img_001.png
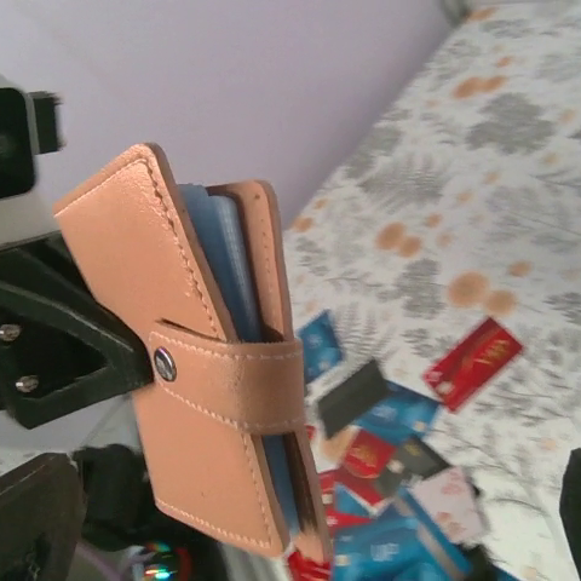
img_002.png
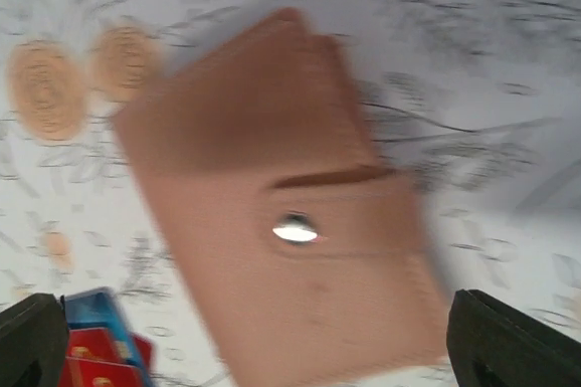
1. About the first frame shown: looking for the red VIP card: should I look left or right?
Right
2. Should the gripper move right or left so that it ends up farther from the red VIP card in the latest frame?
Right
